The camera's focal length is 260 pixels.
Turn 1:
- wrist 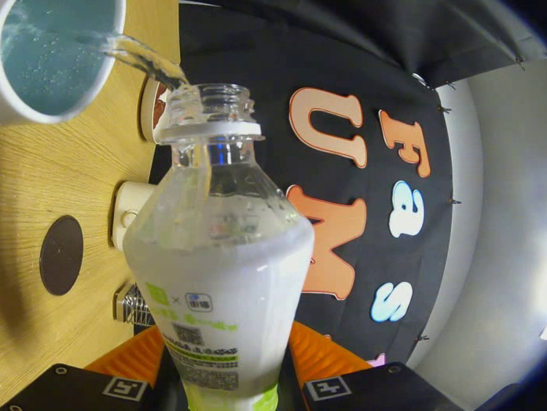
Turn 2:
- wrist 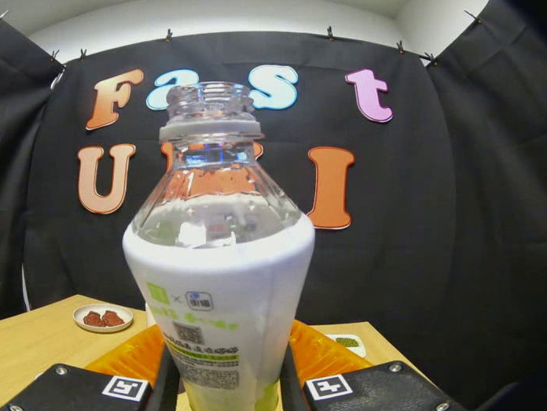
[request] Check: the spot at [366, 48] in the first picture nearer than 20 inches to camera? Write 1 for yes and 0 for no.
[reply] 0
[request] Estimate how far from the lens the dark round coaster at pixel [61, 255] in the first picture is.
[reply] 10.1 inches
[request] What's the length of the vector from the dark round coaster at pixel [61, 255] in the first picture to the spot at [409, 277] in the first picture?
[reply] 44.8 inches
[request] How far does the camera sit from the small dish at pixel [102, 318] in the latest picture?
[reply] 23.2 inches
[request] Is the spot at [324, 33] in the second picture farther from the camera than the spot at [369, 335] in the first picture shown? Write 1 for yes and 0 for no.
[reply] 1
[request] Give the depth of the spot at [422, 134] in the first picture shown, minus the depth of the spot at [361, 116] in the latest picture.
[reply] 6.2 inches
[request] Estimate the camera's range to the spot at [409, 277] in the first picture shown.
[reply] 37.2 inches
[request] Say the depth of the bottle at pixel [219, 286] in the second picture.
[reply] 2.5 inches
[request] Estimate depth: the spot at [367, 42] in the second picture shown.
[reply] 38.8 inches
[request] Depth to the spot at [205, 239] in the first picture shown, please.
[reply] 2.6 inches
